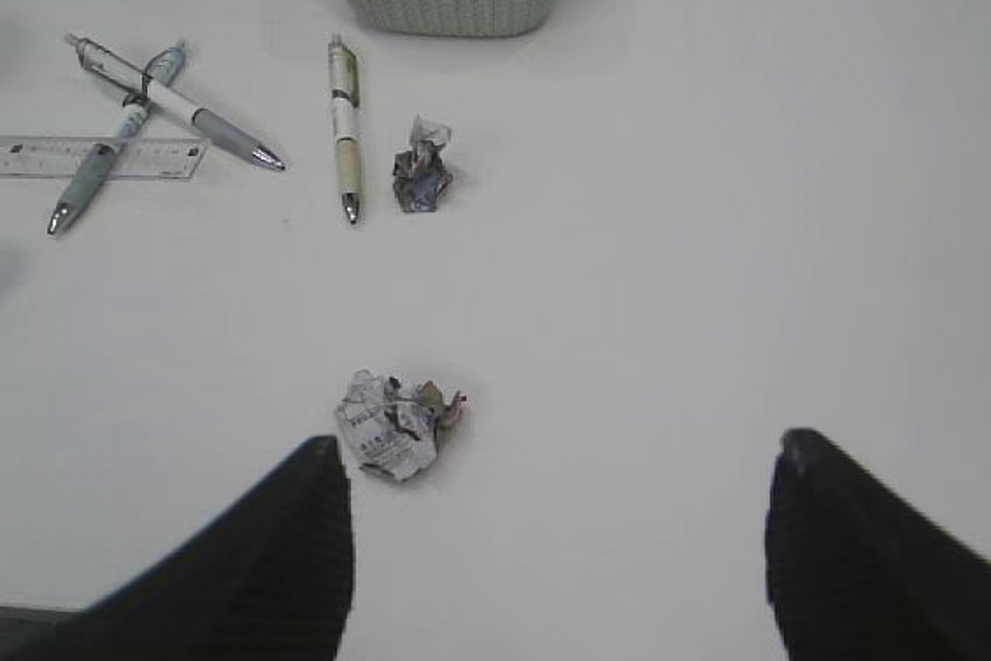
Find the distance between the ruler and the camera. Round it. Answer: 0.46m
The paper seen at (395, 425) — how wide is it in reality? Round it. Answer: 0.04m
Depth reading at the paper seen at (395, 425)? Round it. Answer: 0.34m
